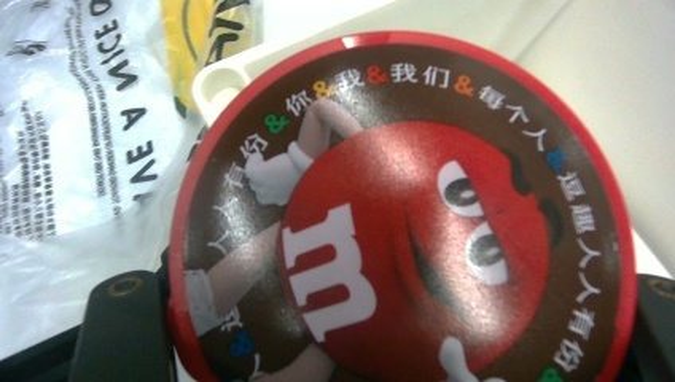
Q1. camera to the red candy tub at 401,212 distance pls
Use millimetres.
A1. 43 mm

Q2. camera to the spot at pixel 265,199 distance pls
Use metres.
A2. 0.044 m

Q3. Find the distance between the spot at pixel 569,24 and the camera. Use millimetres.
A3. 178 mm

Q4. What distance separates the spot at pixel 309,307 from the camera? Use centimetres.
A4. 4.2 cm

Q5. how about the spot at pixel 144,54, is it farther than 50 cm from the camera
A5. Nope

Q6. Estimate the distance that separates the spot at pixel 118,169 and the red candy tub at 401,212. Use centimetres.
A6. 19.3 cm

